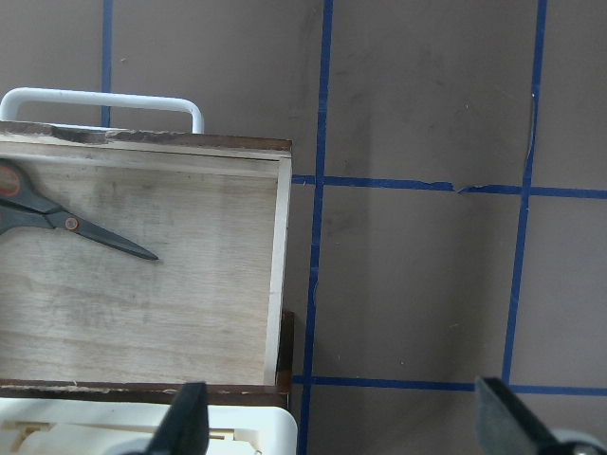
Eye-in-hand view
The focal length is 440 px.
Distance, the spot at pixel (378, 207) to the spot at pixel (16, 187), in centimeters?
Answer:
Around 35.7 cm, point to point.
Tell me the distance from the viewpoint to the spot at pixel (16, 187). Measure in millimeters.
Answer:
Somewhere near 383 mm.
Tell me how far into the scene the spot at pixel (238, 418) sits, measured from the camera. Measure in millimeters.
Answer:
I'd say 294 mm.
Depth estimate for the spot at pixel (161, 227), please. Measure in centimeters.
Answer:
It's about 39.3 cm away.
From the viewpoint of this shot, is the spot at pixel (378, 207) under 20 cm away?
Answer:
No.
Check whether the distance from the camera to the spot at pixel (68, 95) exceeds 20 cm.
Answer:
Yes.
